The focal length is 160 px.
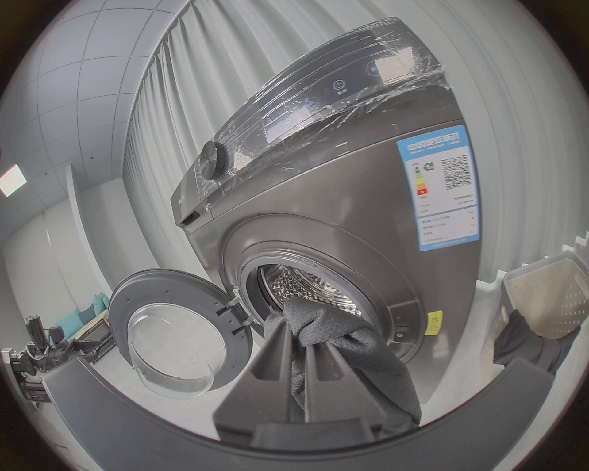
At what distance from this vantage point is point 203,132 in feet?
2.75

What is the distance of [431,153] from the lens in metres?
0.10

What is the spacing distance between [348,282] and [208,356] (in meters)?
0.48

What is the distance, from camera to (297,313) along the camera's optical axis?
0.266 feet

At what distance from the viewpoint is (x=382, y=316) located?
0.21 meters

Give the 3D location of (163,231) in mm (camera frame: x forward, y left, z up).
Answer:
(1913, 1903, 40)

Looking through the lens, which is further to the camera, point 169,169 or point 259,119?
point 169,169

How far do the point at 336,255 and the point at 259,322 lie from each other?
35.3cm

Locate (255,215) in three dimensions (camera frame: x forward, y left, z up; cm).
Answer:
(24.3, 6.1, 3.0)

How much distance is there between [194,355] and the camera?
1.184 feet

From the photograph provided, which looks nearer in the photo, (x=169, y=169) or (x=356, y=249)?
(x=356, y=249)

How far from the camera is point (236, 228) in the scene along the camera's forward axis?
28.6 cm

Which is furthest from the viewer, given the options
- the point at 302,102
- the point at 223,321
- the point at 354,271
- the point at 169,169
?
the point at 169,169

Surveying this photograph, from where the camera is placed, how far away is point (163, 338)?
0.32 m

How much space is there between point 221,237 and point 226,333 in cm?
28.8

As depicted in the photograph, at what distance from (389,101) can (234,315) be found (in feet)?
1.68

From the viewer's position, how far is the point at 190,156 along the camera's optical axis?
0.97 metres
